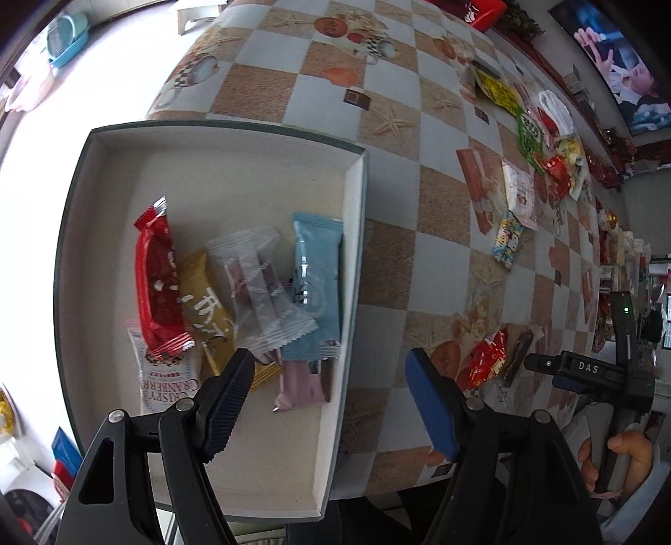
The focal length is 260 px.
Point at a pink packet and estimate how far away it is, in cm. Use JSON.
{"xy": [300, 384], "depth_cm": 16.4}
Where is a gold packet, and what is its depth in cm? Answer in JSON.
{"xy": [206, 310], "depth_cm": 14.3}
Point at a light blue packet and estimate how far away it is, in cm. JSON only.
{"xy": [317, 285], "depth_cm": 16.3}
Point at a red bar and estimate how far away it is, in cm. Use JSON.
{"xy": [157, 285], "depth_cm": 12.4}
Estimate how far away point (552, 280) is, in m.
0.27
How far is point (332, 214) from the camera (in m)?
0.19
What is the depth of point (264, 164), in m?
0.17
